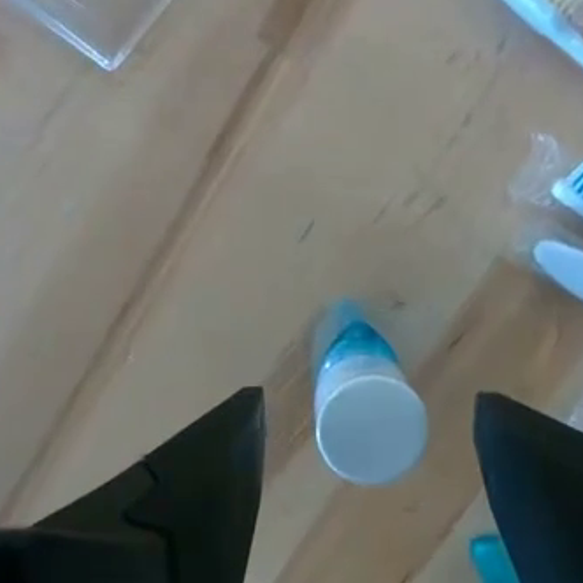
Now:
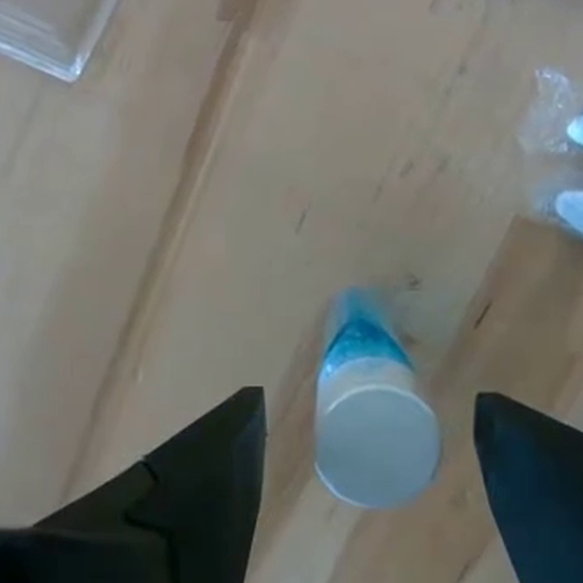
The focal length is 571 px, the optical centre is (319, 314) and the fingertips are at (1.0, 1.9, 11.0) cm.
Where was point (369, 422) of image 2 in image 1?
[368, 408]
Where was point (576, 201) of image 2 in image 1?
[553, 249]
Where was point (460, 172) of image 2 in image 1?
[456, 210]
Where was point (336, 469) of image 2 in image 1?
[334, 448]
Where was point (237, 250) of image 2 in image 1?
[241, 254]
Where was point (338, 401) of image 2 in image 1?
[340, 388]
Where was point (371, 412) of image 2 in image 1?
[370, 399]
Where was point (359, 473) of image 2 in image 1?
[355, 451]
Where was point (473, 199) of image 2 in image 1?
[463, 235]
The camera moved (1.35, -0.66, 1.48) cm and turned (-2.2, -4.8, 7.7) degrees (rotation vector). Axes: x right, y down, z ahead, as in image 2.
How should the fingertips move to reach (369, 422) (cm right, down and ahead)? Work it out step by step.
Match in image 1: (368, 408)
Lens distortion: small
With the camera's turn undone = (368, 408) rotated by (2.2, 4.8, -7.7) degrees = (427, 376)
Shift in x = 427 - 369 = 58 px
Pixels from centre = 427 - 319 = 108 px
Depth = (focal length * move right - pixels from centre * move ahead) / shift = (571 * 1.35 - 108 * 1.48) / 58 = (770.85 - 159.84) / 58 = 611.01 / 58 = 10.5 cm
Right of the camera = (x - centre x) * depth / focal length = (369 - 319) * 10.5 / 571 = 0.9 cm
Down from the camera = (y - centre y) * depth / focal length = (422 - 314) * 10.5 / 571 = 2.0 cm
Offset = (right, down, depth) - fingertips = (0.9, 2.0, 10.5) - (1.0, 1.9, 11.0) = (-0.1, 0.1, -0.5) cm
Between the fingers? yes
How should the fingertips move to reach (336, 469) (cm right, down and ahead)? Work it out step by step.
Match in image 1: (334, 448)
Lens distortion: small
With the camera's turn undone = (334, 448) rotated by (2.2, 4.8, -7.7) degrees = (398, 420)
Shift in x = 398 - 336 = 62 px
Pixels from centre = 398 - 319 = 79 px
Depth = (focal length * move right - pixels from centre * move ahead) / shift = (571 * 1.35 - 79 * 1.48) / 62 = (770.85 - 116.92) / 62 = 653.93 / 62 = 10.5 cm
Right of the camera = (x - centre x) * depth / focal length = (336 - 319) * 10.5 / 571 = 0.3 cm
Down from the camera = (y - centre y) * depth / focal length = (469 - 314) * 10.5 / 571 = 2.9 cm
Offset = (right, down, depth) - fingertips = (0.3, 2.9, 10.5) - (1.0, 1.9, 11.0) = (-0.7, 1.0, -0.5) cm
Between the fingers? yes
